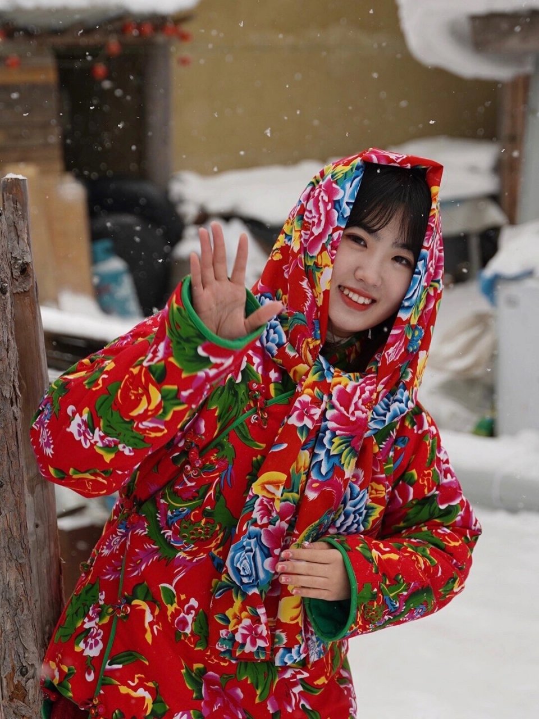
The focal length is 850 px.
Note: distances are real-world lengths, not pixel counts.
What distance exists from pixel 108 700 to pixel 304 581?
0.30m

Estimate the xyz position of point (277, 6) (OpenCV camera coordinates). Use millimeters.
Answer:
(64, -2962, 7113)

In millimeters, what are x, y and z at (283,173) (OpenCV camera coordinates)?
(119, -1610, 7332)

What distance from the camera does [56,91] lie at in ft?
20.2

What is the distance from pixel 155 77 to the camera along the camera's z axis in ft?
21.8

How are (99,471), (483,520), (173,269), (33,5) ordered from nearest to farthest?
(99,471) < (483,520) < (33,5) < (173,269)

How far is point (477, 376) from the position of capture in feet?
13.6

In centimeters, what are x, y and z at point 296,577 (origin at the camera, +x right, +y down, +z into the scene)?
(3, 28, 108)

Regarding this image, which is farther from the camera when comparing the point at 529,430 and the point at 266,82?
the point at 266,82

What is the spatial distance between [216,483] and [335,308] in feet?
0.98

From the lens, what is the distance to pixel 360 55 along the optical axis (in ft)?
24.7

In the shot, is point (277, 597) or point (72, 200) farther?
point (72, 200)

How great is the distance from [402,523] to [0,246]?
68 centimetres

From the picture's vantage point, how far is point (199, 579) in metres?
1.13

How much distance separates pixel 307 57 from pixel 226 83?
779 mm

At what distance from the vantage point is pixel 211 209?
22.2 feet

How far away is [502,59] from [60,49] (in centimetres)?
358

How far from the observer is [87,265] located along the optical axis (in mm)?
5613

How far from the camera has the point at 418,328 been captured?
4.04ft

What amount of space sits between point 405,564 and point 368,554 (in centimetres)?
6

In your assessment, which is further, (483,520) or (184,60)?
(184,60)

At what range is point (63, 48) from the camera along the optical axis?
20.7ft

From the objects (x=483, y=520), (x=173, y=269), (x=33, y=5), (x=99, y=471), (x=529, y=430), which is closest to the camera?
(x=99, y=471)
